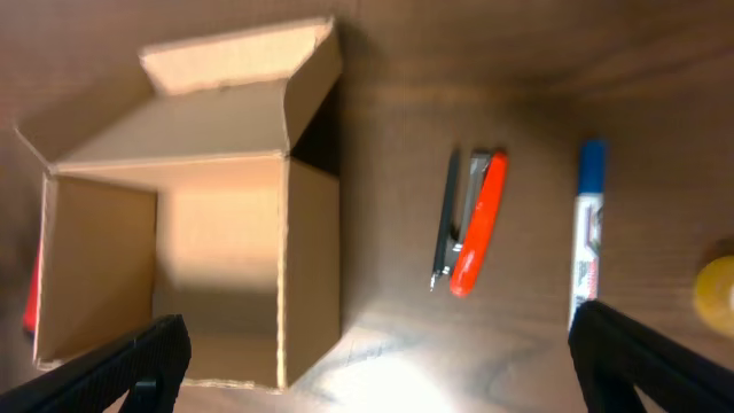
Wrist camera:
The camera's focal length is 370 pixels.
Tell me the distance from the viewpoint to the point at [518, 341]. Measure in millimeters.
267 mm
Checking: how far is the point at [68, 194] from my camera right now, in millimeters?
276 mm
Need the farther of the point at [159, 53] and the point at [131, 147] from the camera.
the point at [159, 53]
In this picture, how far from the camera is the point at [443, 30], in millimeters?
296 mm
